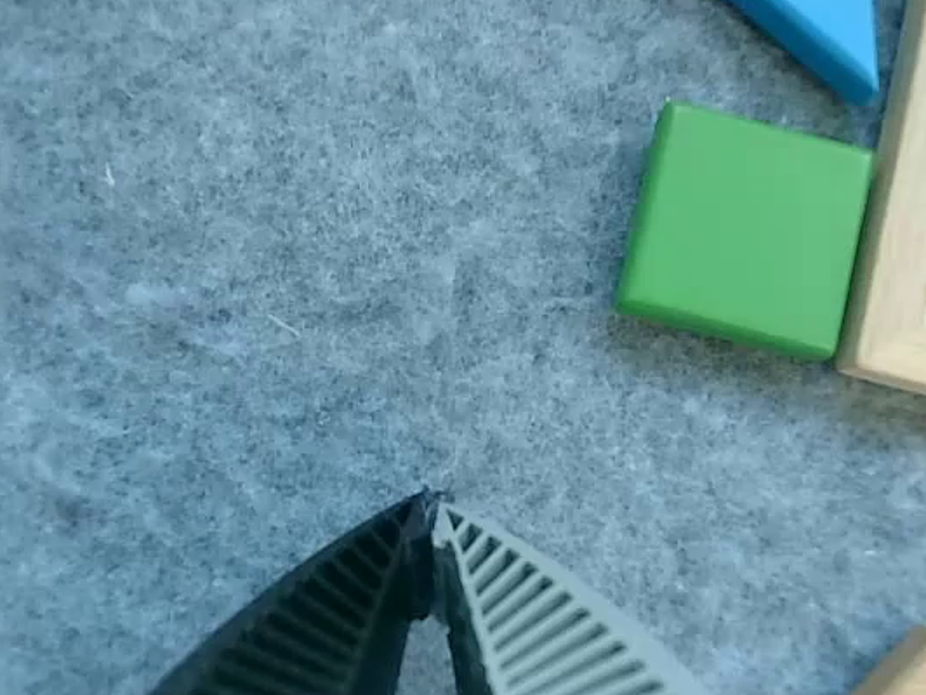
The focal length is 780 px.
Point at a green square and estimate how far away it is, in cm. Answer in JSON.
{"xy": [746, 226], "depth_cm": 12.6}
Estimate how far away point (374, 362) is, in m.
0.134
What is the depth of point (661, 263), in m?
0.125
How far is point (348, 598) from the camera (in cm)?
10.2
